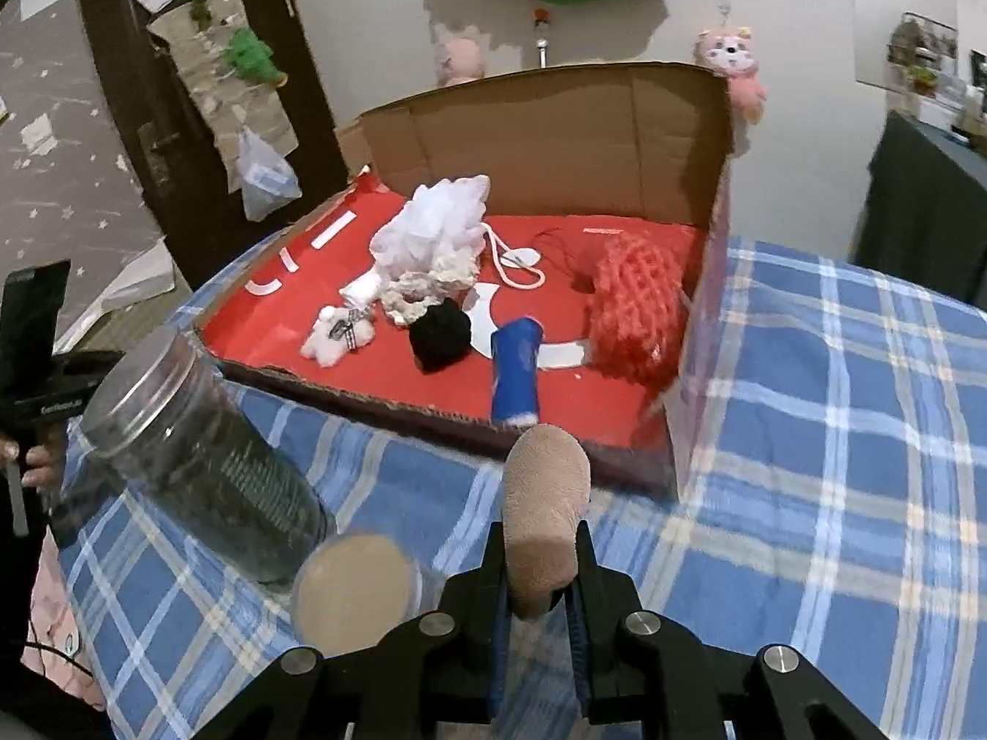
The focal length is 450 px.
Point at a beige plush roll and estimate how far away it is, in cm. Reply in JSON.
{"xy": [548, 470], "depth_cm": 11.0}
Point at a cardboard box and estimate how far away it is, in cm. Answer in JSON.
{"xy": [638, 141], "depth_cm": 29.7}
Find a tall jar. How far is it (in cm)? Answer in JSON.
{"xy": [158, 418], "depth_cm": 11.0}
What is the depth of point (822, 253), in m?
1.05
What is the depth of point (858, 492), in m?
0.16
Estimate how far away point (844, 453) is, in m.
0.18
